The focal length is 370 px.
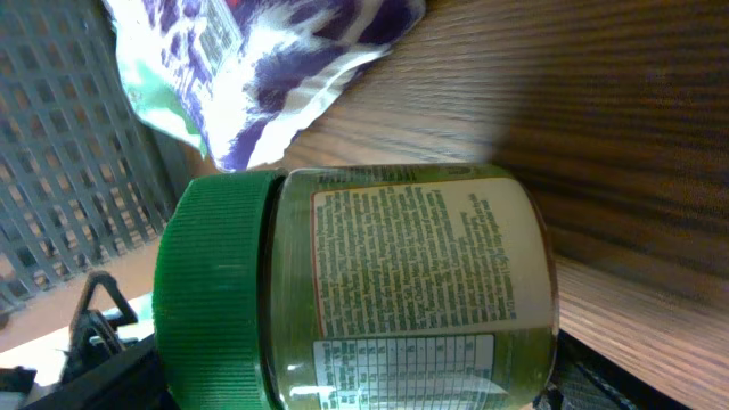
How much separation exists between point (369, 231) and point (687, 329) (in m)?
0.082

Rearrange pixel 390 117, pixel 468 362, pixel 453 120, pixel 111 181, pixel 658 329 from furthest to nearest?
1. pixel 111 181
2. pixel 390 117
3. pixel 453 120
4. pixel 658 329
5. pixel 468 362

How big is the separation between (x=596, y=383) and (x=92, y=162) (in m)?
0.577

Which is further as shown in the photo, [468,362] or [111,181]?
[111,181]

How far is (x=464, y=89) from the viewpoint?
0.117 metres

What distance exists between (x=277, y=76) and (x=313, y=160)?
0.102m

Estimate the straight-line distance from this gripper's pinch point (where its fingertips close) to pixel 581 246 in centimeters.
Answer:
6.7

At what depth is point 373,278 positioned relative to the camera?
7.3 centimetres

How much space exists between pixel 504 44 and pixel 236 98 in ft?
0.292

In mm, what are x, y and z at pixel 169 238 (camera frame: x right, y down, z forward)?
(-41, 7, 78)

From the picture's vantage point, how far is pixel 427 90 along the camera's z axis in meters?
0.129

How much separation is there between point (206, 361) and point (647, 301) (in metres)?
0.106

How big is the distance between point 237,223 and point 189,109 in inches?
4.48

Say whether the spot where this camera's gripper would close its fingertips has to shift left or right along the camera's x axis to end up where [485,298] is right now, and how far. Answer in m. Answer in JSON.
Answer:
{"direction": "right", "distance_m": 0.025}

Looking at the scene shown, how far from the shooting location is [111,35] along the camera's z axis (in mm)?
471

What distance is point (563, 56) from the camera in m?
0.090

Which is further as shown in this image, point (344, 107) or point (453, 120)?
point (344, 107)

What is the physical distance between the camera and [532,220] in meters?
0.080

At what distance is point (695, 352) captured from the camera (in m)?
0.089

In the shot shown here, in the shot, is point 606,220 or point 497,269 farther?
point 606,220

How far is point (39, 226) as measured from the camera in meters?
0.455

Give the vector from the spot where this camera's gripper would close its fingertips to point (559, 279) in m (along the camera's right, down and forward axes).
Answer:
(0.061, -0.012, 0.017)

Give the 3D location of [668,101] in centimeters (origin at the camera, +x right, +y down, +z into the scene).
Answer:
(6.4, -2.1, 7.7)

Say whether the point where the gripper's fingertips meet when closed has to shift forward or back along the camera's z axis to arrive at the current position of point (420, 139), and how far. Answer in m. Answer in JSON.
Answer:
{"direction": "forward", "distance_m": 0.045}

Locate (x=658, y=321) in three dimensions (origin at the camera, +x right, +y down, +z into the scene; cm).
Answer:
(7.6, 3.0, 9.3)

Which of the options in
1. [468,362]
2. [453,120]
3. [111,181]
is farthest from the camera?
[111,181]

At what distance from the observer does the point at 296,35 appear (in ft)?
0.313
